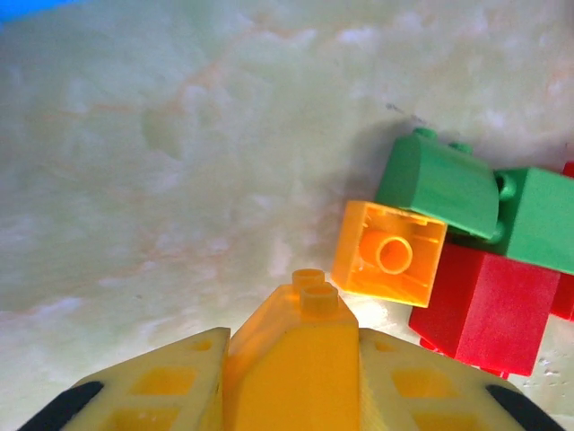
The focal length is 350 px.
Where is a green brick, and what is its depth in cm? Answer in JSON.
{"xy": [435, 180], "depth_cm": 11.4}
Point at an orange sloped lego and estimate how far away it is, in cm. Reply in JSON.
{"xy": [291, 365], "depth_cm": 7.7}
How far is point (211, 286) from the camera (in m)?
0.135
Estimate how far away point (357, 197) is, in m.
0.141
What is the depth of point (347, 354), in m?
0.078
